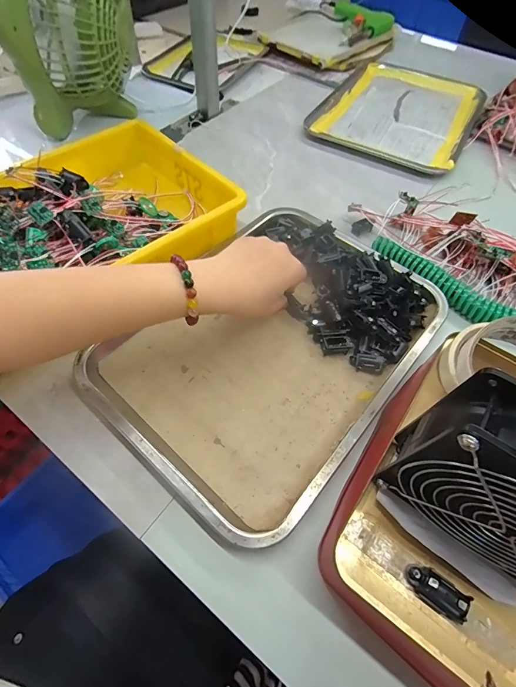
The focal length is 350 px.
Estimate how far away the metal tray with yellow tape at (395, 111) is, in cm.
64.9
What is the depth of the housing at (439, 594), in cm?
21.2
